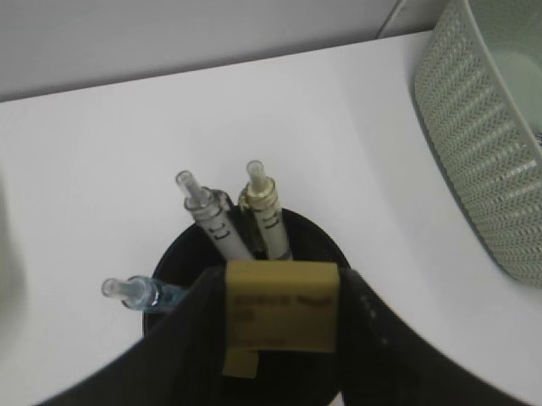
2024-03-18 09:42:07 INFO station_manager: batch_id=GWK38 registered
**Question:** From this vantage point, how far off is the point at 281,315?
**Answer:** 10.7 centimetres.

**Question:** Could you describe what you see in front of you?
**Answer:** A yellow-orange block is between my dark gripper fingers, above a black round container on a white surface. Slim items with clear tips stick out of the container. A pale grey-green basket with a textured side is at the right.

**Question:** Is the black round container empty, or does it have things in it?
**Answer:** The black round container has things in it.

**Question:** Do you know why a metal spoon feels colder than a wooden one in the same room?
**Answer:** Metal conducts heat away from the hand faster than wood does.

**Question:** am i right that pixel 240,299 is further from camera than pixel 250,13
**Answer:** Nope.

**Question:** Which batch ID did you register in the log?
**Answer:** Batch ID GWK38

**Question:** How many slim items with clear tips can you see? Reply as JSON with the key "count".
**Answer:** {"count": 3}

